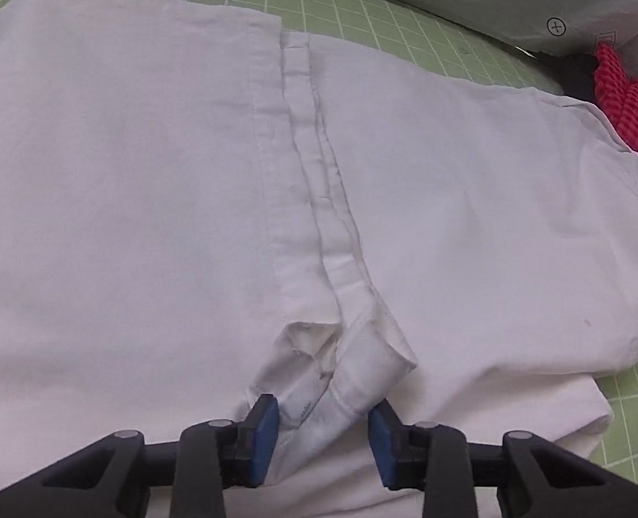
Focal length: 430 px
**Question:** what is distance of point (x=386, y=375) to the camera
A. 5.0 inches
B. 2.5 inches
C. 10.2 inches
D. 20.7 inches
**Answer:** A

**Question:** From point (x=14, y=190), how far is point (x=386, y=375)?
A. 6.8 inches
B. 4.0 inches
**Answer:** A

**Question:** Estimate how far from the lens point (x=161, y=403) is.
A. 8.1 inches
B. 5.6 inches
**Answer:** B

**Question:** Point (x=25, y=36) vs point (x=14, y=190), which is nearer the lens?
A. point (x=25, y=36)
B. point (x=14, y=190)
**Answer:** B

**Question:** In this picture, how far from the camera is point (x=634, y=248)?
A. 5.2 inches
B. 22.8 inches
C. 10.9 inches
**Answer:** C

